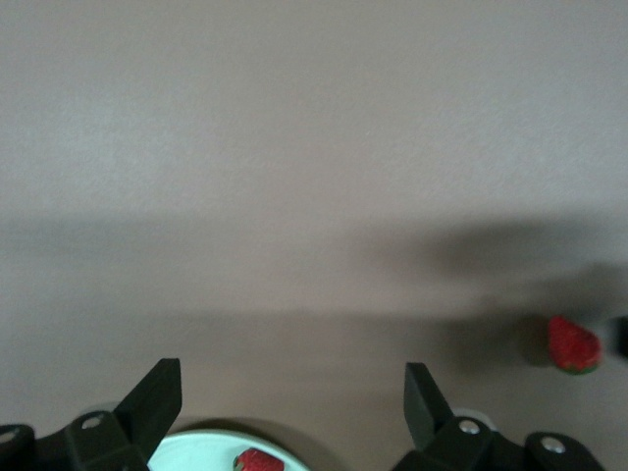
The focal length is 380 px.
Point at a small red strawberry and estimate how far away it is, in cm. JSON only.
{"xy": [574, 345], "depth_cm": 23.7}
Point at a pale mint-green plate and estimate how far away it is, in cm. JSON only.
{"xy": [199, 450], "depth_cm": 27.9}
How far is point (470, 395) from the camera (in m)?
0.27
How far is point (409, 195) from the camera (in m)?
0.26
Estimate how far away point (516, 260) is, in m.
0.26
